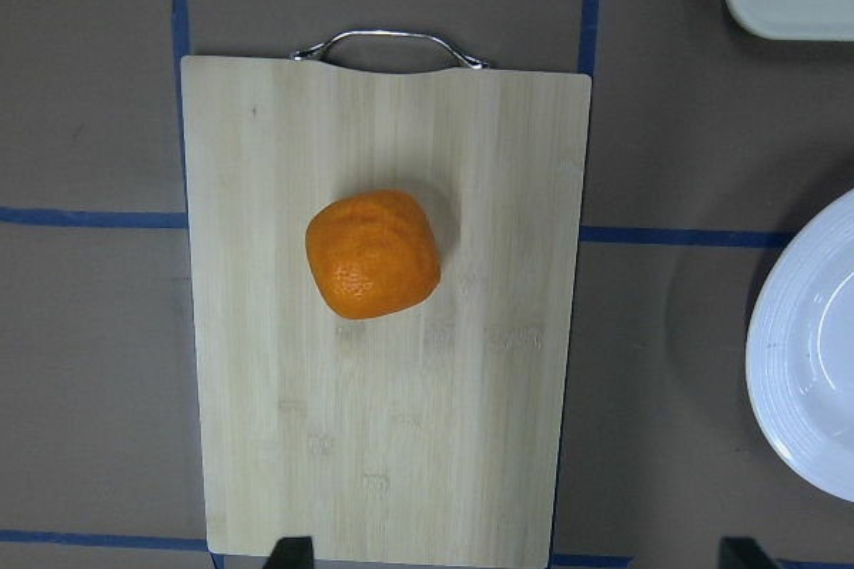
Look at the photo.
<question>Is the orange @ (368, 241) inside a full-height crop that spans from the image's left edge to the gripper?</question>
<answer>Yes.</answer>
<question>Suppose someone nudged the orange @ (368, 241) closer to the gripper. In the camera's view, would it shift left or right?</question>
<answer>Right.</answer>
